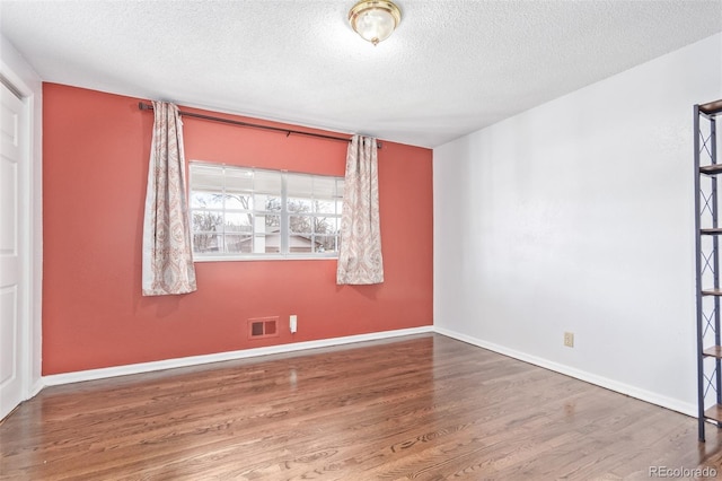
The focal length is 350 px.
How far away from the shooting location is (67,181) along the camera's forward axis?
9.23ft

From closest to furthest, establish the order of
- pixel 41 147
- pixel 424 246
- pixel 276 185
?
pixel 41 147 < pixel 276 185 < pixel 424 246

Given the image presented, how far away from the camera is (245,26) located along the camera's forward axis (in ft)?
6.88

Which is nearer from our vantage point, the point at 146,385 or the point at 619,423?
the point at 619,423

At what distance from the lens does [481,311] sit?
3.88 metres

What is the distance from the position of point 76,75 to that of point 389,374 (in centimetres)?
344

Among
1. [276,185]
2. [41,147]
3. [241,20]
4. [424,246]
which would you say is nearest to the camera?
[241,20]

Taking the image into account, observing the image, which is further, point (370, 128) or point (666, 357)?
point (370, 128)

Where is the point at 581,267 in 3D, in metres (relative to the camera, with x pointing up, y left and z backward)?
(-0.22, -1.84, -2.89)

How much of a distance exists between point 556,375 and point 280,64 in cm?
333

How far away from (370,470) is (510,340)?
2341 millimetres

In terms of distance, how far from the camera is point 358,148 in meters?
3.97

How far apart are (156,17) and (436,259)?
3709 millimetres

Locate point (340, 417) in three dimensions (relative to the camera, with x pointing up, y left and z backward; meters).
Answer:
(-1.13, 0.13, -2.22)

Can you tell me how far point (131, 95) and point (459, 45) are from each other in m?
2.76

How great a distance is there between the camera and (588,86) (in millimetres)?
2844

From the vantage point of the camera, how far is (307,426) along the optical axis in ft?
6.92

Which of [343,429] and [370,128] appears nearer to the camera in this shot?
[343,429]

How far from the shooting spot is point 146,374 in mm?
2979

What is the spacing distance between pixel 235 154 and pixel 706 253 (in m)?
3.77

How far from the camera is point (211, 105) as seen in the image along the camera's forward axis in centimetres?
327

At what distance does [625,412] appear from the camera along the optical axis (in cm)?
227

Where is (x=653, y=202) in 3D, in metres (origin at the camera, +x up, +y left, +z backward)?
(0.27, -2.06, -2.44)
